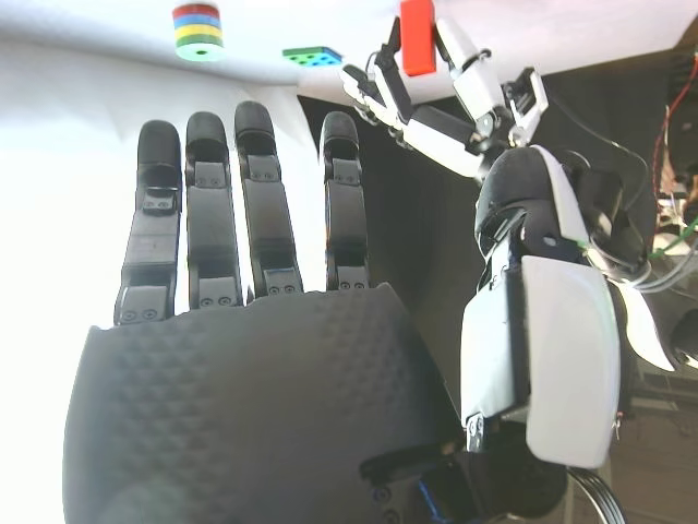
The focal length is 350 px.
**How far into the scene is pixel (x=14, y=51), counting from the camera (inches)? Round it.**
14

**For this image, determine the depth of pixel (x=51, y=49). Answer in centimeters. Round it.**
39

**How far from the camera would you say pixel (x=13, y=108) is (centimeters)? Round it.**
35

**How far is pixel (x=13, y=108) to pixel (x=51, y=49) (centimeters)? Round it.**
10

